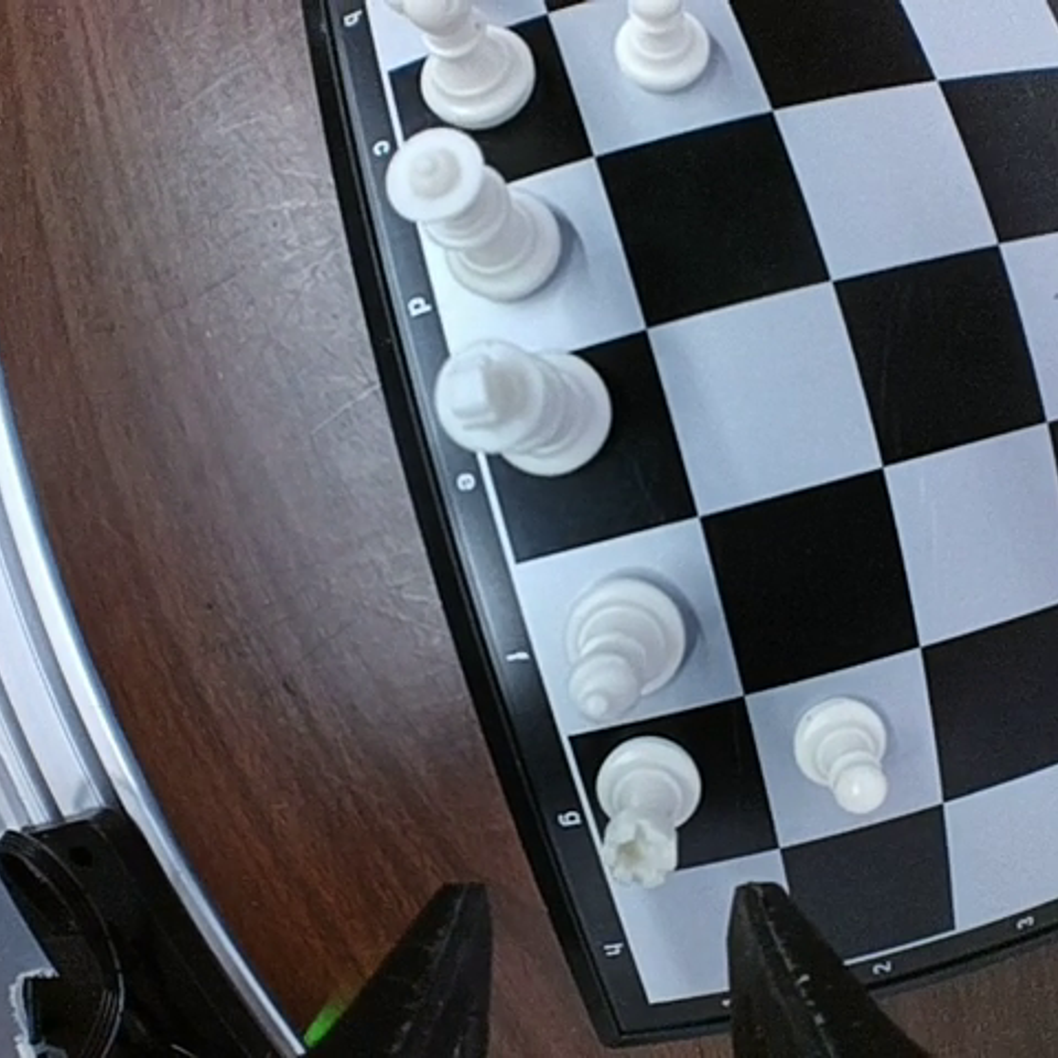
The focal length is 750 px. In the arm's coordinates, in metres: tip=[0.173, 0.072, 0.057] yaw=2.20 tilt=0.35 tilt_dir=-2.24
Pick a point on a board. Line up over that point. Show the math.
Board: pixel (922, 292)
Where the gripper would land: (617, 874)
Offset right in the picture ≈ 0.050 m
Offset up in the picture ≈ 0.090 m
Picture right, in the arm's axes = (cos(yaw), sin(yaw)) = (cos(2.20), sin(2.20)) = (-0.589, 0.808)
Picture up, in the arm's axes = (-sin(yaw), cos(yaw)) = (-0.808, -0.589)
Move = offset right * picture right + offset up * picture up = 0.050 * (-0.589, 0.808) + 0.090 * (-0.808, -0.589) = (-0.102, -0.013) m
Target = tip + move = (0.173, 0.072) + (-0.102, -0.013) = (0.071, 0.059) m
Length of the move = sqrt((-0.102)^2 + (-0.013)^2) = 0.103 m
Already lined up (within 0.02 m)? 0.103 >= 0.02, so no
